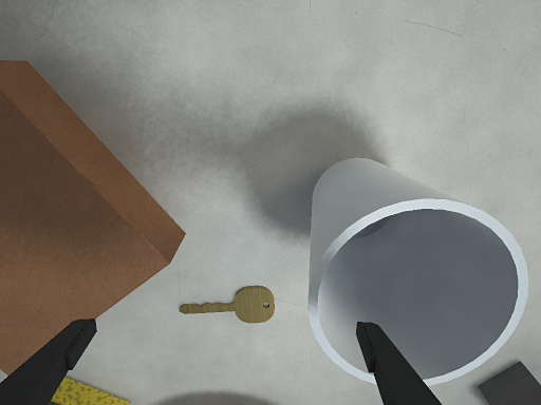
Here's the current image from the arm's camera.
Is the camera more than 14 inches away from the box at pixel 66,219?
[A] No
[B] Yes
[A]
What's the length of the vector from the box at pixel 66,219 to the point at 17,151?
[A] 4.7 inches
[B] 2.6 inches
[C] 8.7 inches
[D] 1.4 inches
[D]
For this image, determine the depth of the point at 163,404.
[A] 3.2 inches
[B] 10.3 inches
[C] 4.7 inches
[D] 7.0 inches
[B]
How much distance separates the camera from the cup at pixel 409,272?
[A] 4.9 inches
[B] 7.0 inches
[B]
For the log: distance between the cup at pixel 409,272 and the key at pixel 242,305?
[A] 4.0 inches
[B] 18.9 inches
[C] 8.6 inches
[A]
